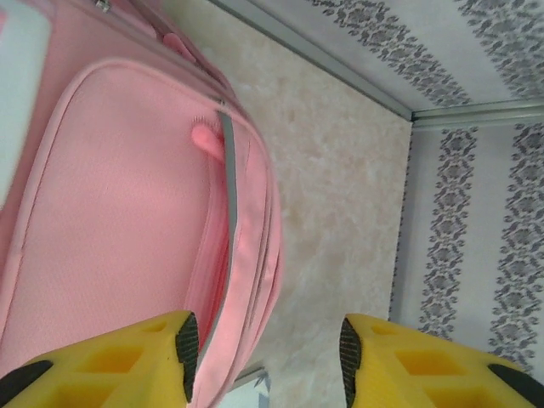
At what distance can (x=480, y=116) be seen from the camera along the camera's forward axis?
0.673 meters

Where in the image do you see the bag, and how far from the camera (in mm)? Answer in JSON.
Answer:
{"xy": [127, 212], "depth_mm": 206}

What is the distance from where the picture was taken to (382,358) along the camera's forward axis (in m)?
0.066

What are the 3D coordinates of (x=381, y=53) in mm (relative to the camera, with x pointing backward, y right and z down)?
(-506, 175, -233)

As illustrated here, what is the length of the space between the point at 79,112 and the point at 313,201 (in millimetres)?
361

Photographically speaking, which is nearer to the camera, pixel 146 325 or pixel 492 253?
pixel 146 325

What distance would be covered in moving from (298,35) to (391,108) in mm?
304

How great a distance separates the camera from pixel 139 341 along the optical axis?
73mm

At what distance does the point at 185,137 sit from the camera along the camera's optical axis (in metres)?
0.231

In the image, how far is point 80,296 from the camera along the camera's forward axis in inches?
7.42

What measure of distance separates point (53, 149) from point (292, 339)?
1.372 ft

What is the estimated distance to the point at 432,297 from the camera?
72.5cm

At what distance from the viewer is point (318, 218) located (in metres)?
0.510

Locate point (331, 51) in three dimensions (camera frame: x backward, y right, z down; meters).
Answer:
(-0.507, 0.100, -0.237)

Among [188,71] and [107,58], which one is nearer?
[107,58]

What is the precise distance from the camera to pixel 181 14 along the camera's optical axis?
1.088 ft

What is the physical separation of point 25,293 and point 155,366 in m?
0.150

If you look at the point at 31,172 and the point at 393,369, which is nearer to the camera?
the point at 393,369
